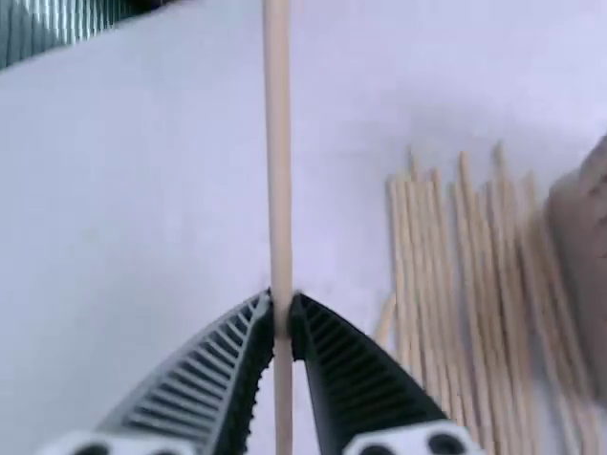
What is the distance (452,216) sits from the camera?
0.283 m

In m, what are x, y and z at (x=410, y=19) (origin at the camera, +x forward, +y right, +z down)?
(0.333, 0.082, -0.160)

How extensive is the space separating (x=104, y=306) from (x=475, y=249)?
0.897 feet

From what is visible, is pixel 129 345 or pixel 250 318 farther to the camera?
pixel 129 345

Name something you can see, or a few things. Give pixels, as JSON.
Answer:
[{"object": "single wooden chopstick", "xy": [277, 141]}]

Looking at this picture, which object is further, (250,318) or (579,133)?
(579,133)

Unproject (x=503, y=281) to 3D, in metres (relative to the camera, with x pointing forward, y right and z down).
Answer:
(0.263, 0.121, 0.033)

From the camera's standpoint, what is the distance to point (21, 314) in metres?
0.353

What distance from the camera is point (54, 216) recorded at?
1.229ft

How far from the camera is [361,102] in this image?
32.6 cm

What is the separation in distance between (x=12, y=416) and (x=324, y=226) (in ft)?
0.906

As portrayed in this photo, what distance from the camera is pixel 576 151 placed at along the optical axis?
274 millimetres

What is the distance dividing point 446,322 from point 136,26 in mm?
385

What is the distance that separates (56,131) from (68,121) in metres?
0.014

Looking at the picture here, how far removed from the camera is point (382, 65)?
1.080 feet

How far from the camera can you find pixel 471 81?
306 mm

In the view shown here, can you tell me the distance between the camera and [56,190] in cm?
38.3
